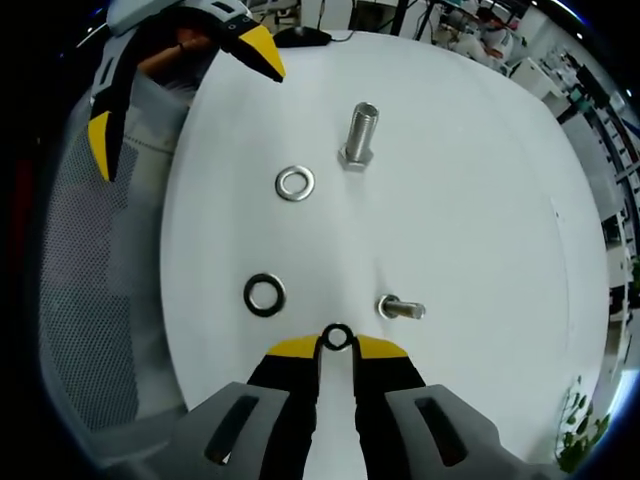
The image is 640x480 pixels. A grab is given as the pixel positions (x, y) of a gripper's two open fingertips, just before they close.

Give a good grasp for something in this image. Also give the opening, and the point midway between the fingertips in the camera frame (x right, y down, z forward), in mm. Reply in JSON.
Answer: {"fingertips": [[394, 331], [402, 286]], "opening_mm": 31, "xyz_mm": [48, 43, 133]}

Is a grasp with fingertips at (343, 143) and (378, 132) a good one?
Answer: Yes

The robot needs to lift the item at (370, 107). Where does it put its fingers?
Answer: [[341, 123], [380, 149]]

